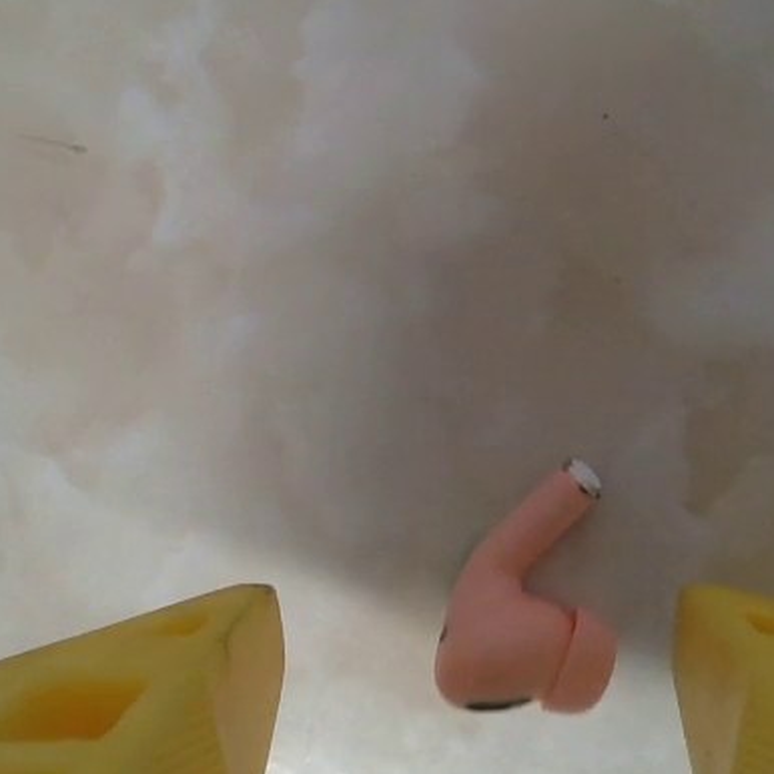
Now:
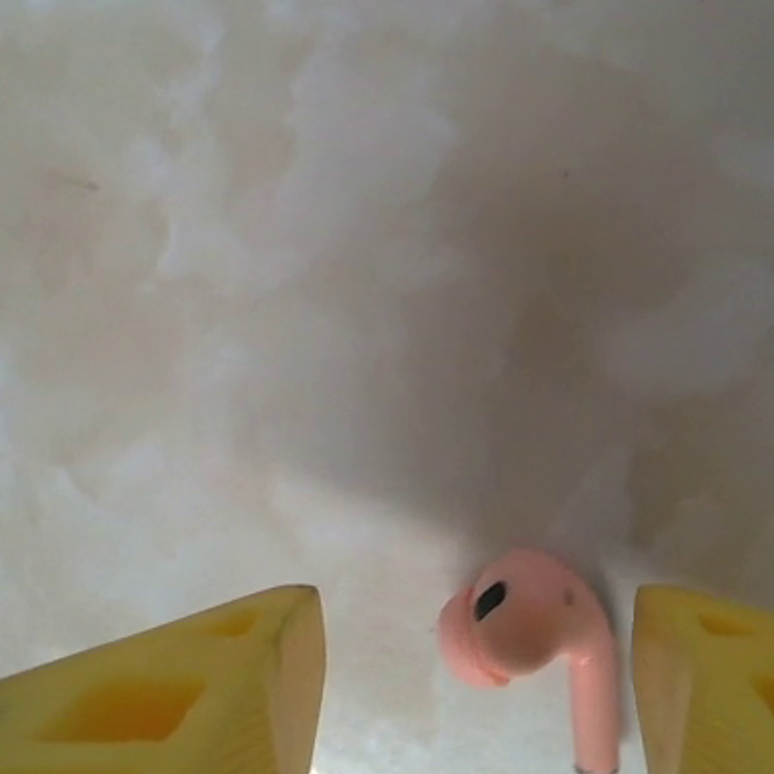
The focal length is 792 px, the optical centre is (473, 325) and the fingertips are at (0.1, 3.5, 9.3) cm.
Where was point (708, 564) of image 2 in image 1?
out of view
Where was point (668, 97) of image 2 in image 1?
[714, 30]
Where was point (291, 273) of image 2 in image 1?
[305, 234]
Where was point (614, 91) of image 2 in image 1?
[655, 26]
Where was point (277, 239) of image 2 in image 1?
[288, 197]
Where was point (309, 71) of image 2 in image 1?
[319, 15]
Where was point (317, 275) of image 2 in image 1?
[334, 235]
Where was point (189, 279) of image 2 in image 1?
[189, 245]
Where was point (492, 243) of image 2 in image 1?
[527, 192]
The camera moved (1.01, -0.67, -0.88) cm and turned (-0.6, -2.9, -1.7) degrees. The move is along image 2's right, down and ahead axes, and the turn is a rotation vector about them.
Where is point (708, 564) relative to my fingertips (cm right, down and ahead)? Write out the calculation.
Match in image 1: out of view, so can't triangulate
Depth by eye ≈ 10.6 cm
Right of the camera = (x − centre x) × depth ÷ focal length = (708 − 473) × 10.6 ÷ 792 = 3.1 cm
Down from the camera = (y − centre y) × depth ÷ focal length = (564 − 325) × 10.6 ÷ 792 = 3.2 cm
Offset = (right, down, depth) − fingertips = (3.1, 3.2, 10.6) − (0.1, 3.5, 9.3) = (3.0, -0.3, 1.3) cm
Between the fingers? maybe
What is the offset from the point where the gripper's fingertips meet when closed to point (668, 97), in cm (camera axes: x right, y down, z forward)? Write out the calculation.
Match in image 1: (714, 30)
Lens distortion: small
Without the rotation = (714, 30) rotated by (0.6, 2.9, 1.7) degrees = (769, 23)
Parallax in x = 769 − 668 = 101 px
Pixels from centre = 769 − 473 = 296 px
Depth = (focal length × move right − pixels from centre × move ahead) ÷ parallax = (792 × 1.01 − 296 × (-0.88)) ÷ 101 = (799.92 − (-260.48)) ÷ 101 = 1060.4 ÷ 101 = 10.5 cm
Right of the camera = (x − centre x) × depth ÷ focal length = (668 − 473) × 10.5 ÷ 792 = 2.6 cm
Down from the camera = (y − centre y) × depth ÷ focal length = (97 − 325) × 10.5 ÷ 792 = -3.0 cm
Offset = (right, down, depth) − fingertips = (2.6, -3.0, 10.5) − (0.1, 3.5, 9.3) = (2.5, -6.5, 1.2) cm
Between the fingers? no
